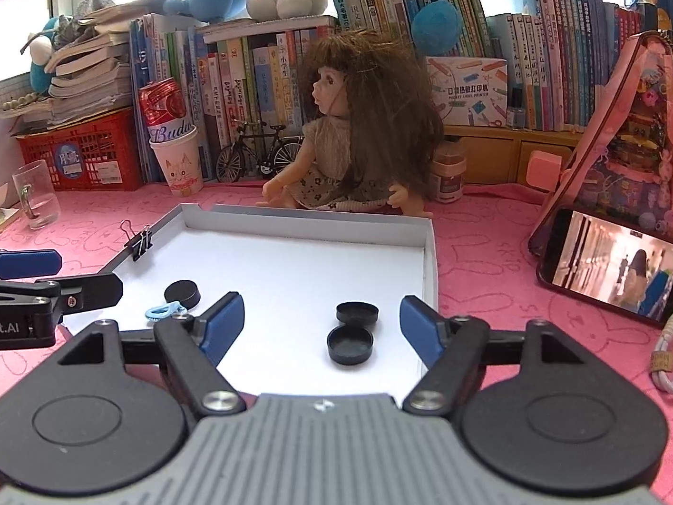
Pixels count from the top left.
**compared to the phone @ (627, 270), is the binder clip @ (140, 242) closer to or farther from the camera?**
farther

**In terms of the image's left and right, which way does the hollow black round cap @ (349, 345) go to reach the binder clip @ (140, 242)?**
left

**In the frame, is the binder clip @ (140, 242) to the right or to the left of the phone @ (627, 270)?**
left

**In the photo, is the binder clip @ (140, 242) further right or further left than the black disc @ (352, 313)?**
left

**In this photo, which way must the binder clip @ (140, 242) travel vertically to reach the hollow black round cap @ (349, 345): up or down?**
down

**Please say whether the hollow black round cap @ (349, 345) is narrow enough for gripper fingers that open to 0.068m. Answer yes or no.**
yes

